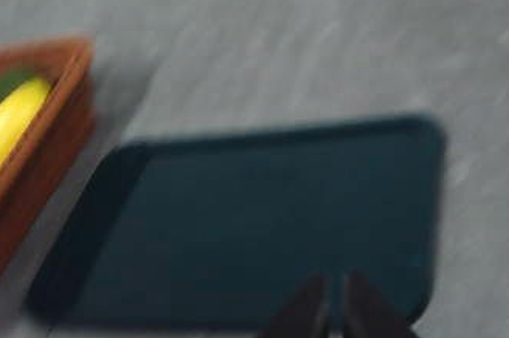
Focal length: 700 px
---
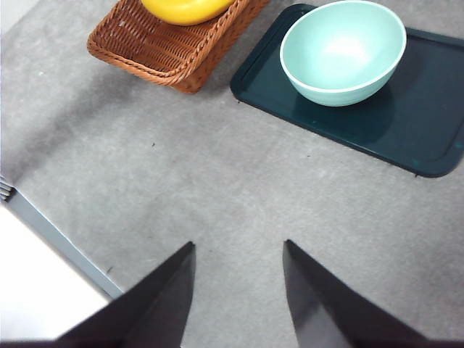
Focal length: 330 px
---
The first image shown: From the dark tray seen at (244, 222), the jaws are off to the right as seen in the photo.
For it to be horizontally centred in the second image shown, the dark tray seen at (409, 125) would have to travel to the left.
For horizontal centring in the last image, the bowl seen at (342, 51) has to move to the left.
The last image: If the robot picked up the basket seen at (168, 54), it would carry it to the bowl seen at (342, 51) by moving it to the right in the frame.
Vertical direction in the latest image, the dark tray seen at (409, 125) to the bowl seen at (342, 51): up.
